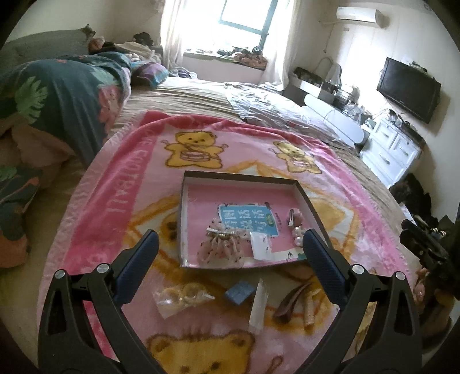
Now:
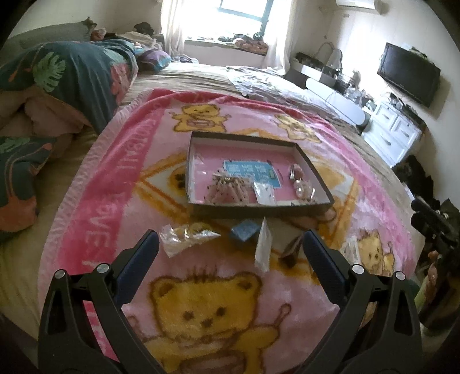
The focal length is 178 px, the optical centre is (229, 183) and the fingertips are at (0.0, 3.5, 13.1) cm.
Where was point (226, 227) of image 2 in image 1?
[221, 285]
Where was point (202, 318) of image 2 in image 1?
[197, 371]
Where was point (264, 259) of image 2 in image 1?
[259, 320]
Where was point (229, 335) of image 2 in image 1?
out of view
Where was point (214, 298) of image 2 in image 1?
[209, 354]
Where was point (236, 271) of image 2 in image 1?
[230, 329]
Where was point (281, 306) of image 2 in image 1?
[272, 358]
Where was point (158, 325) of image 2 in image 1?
out of view
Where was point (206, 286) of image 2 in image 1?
[201, 344]
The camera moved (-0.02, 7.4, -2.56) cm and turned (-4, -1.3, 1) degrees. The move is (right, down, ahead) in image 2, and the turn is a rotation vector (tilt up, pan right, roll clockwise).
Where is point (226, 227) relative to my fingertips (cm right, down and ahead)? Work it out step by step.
Match in image 1: (221, 285)
Lens distortion: too large to triangulate
Estimated depth: about 28.9 cm
Right of the camera: about -0.5 cm
Down from the camera: about 7.3 cm
Offset = (right, down, depth) - fingertips = (-0.5, 7.3, 28.9) - (0.0, 3.5, 13.1) = (-0.5, 3.8, 15.8) cm
Between the fingers? no
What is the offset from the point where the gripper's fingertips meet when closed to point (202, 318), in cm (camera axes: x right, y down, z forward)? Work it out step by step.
Match in image 1: (197, 371)
Lens distortion: too large to triangulate
Estimated depth: about 17.5 cm
Right of the camera: about -3.4 cm
Down from the camera: about 17.0 cm
Offset = (right, down, depth) - fingertips = (-3.4, 17.0, 17.5) - (0.0, 3.5, 13.1) = (-3.4, 13.5, 4.4) cm
Between the fingers? no
